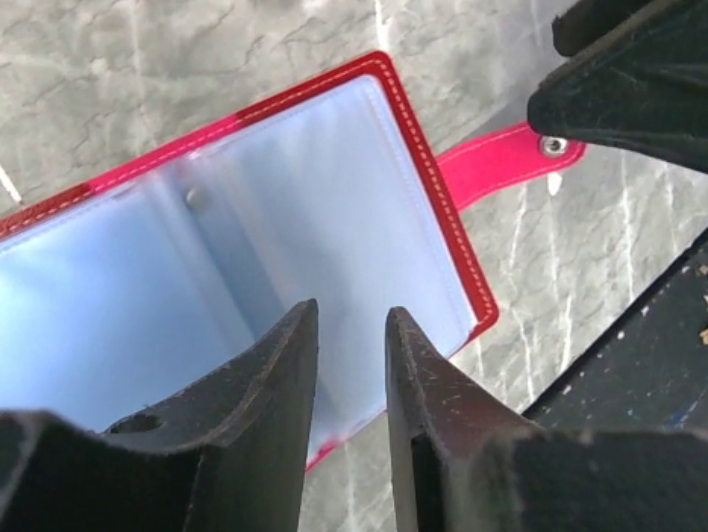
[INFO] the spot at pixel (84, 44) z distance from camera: 0.149 metres.
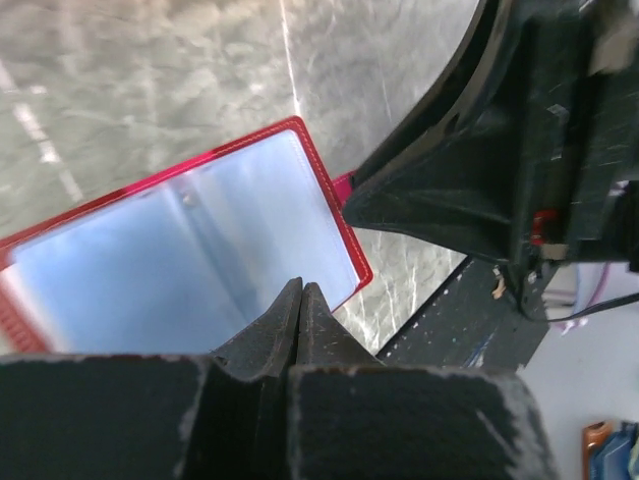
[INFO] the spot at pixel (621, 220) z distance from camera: 0.327 metres.
